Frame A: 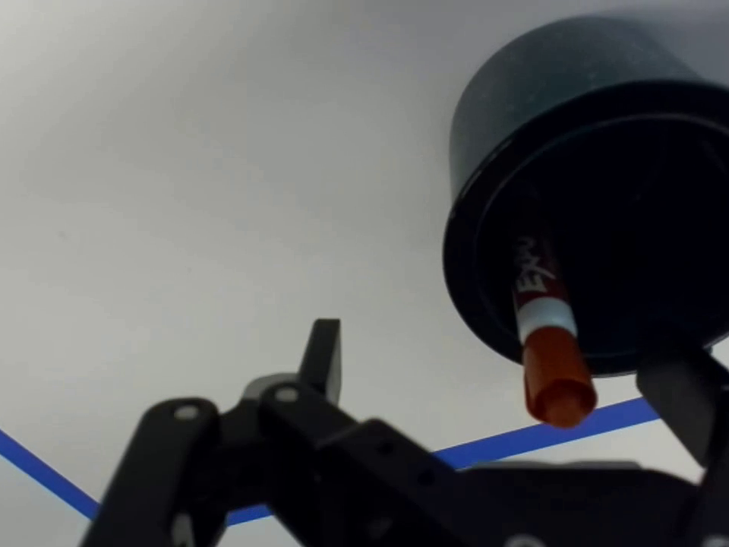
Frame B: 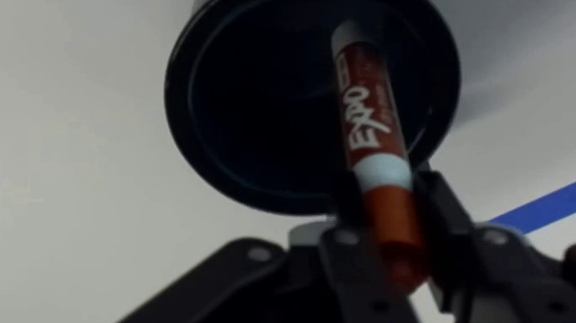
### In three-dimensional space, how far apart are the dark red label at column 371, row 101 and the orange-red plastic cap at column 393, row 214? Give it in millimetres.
51 millimetres

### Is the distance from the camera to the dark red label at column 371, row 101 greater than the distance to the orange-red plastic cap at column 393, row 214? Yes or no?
yes

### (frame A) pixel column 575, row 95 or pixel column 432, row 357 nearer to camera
pixel column 575, row 95

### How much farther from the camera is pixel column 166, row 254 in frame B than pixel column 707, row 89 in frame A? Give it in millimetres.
243 millimetres

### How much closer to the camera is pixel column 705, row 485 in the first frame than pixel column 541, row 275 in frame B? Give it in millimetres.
35 millimetres

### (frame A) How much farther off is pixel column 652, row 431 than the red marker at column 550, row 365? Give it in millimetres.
189 millimetres

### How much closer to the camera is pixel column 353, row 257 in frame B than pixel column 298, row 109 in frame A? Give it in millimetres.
118 millimetres

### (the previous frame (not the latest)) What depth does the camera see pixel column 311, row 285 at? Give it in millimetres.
297 millimetres

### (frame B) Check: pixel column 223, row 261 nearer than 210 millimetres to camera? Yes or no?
yes

